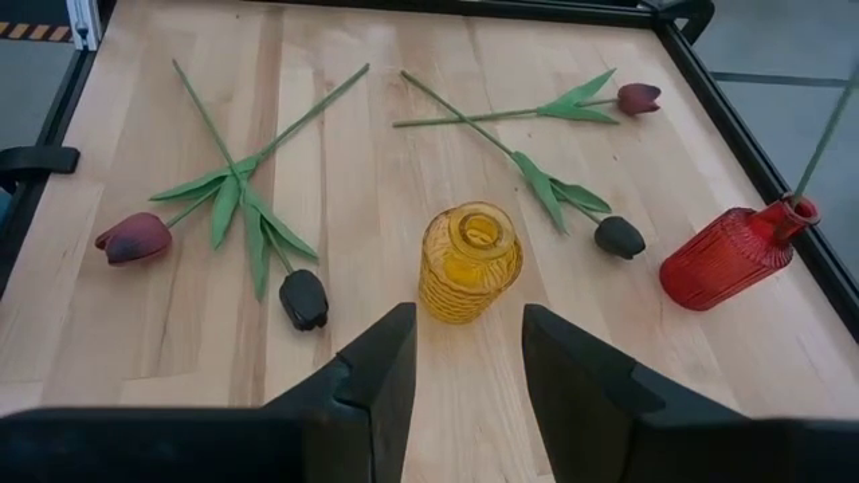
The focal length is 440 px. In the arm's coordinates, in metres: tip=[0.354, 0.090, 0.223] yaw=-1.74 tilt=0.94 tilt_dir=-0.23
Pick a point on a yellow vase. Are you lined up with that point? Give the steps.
Yellow vase: pixel (473, 248)
Going straight down, the gripper lands at: (417, 452)
Offset right in the image ~ 0.028 m
Offset up in the image ~ 0.109 m
Image right, in the arm's axes = (cos(yaw), sin(yaw)) = (cos(-1.74), sin(-1.74)) = (-0.168, -0.986)
Image up, in the arm's axes = (-sin(yaw), cos(yaw)) = (0.986, -0.168)
Move = offset right * image right + offset up * image up = 0.028 * (-0.168, -0.986) + 0.109 * (0.986, -0.168) = (0.103, -0.046) m
New position = tip + move = (0.354, 0.090) + (0.103, -0.046) = (0.457, 0.044) m
Distance to move = sqrt(0.103**2 + (-0.046)**2) = 0.113 m
Lined up (within 0.02 m)? 0.113 >= 0.02, so no
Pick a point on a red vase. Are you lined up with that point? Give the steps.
Red vase: pixel (738, 250)
Going straight down, the gripper lands at: (417, 452)
Offset right in the image ~ 0.250 m
Offset up in the image ~ 0.143 m
Image right, in the arm's axes = (cos(yaw), sin(yaw)) = (cos(-1.74), sin(-1.74)) = (-0.168, -0.986)
Image up, in the arm's axes = (-sin(yaw), cos(yaw)) = (0.986, -0.168)
Move = offset right * image right + offset up * image up = 0.250 * (-0.168, -0.986) + 0.143 * (0.986, -0.168) = (0.099, -0.271) m
New position = tip + move = (0.354, 0.090) + (0.099, -0.271) = (0.453, -0.181) m
Distance to move = sqrt(0.099**2 + (-0.271)**2) = 0.289 m
Lined up (within 0.02 m)? 0.289 >= 0.02, so no
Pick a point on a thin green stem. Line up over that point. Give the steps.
Thin green stem: pixel (419, 85)
Going straight down, the gripper lands at: (417, 452)
Offset right in the image ~ -0.009 m
Offset up in the image ~ 0.385 m
Image right, in the arm's axes = (cos(yaw), sin(yaw)) = (cos(-1.74), sin(-1.74)) = (-0.168, -0.986)
Image up, in the arm's axes = (-sin(yaw), cos(yaw)) = (0.986, -0.168)
Move = offset right * image right + offset up * image up = -0.009 * (-0.168, -0.986) + 0.385 * (0.986, -0.168) = (0.381, -0.056) m
New position = tip + move = (0.354, 0.090) + (0.381, -0.056) = (0.735, 0.034) m
Distance to move = sqrt(0.381**2 + (-0.056)**2) = 0.385 m
Lined up before the move (within 0.02 m)? 0.385 >= 0.02, so no
